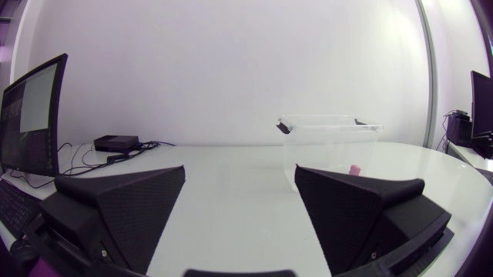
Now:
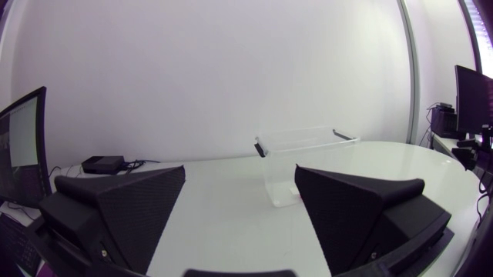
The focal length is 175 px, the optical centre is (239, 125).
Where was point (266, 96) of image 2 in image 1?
[289, 85]
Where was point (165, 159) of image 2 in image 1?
[181, 142]
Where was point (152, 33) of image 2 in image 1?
[178, 17]
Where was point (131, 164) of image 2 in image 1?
[145, 145]
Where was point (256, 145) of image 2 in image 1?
[279, 125]
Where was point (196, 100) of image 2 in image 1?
[217, 83]
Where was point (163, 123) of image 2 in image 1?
[183, 105]
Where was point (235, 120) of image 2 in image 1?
[256, 107]
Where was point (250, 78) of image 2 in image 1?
[274, 65]
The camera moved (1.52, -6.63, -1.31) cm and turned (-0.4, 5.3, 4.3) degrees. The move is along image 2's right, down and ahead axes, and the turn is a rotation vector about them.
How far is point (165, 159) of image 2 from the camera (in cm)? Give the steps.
In image 1: (181, 142)
Lens distortion: too large to triangulate
Estimated depth ≈ 79.1 cm
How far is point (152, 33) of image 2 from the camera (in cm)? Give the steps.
In image 1: (178, 17)
Lens distortion: too large to triangulate
Estimated depth ≈ 65.4 cm
